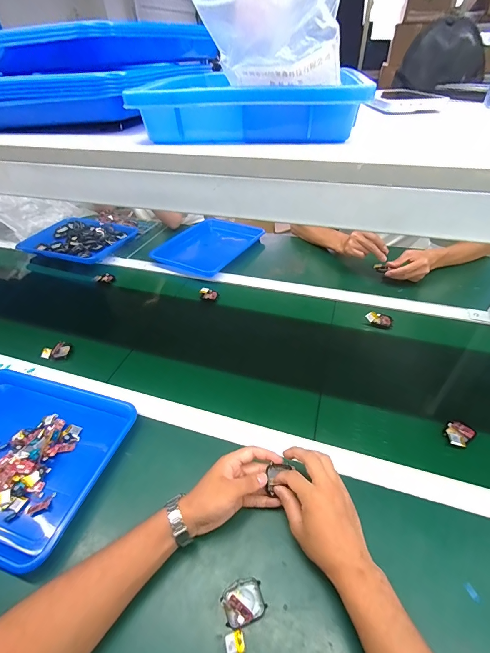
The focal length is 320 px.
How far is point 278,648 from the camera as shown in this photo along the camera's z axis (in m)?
0.338

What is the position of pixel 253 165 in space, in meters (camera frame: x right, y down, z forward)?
(0.007, -0.137, 0.270)

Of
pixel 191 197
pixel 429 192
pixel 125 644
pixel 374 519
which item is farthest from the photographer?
pixel 374 519

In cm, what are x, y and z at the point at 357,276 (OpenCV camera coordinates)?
(31.6, -14.1, 88.5)

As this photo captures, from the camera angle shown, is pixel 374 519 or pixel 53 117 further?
pixel 374 519

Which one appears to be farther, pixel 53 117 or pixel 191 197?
pixel 53 117

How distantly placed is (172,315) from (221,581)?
0.558 metres

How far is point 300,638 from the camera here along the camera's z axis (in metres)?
0.343

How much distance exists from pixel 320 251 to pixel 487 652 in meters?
0.858

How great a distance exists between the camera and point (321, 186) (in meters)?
0.265

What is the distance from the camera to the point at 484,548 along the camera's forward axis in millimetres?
396

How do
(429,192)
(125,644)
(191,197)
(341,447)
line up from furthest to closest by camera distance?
(341,447) > (125,644) > (191,197) > (429,192)

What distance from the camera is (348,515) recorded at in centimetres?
36.4

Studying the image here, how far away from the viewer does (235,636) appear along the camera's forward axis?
0.339m

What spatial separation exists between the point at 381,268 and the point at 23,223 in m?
1.191

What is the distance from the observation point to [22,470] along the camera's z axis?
46.7 cm

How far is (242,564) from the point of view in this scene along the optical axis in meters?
0.395

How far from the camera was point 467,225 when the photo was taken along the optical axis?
247 mm

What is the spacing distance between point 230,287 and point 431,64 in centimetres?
60.2

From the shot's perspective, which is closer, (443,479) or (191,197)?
(191,197)

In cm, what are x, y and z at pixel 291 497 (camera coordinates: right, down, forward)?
(5.8, 21.4, 39.3)

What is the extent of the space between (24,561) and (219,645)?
25.2cm

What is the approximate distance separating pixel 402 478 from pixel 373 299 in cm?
41.5
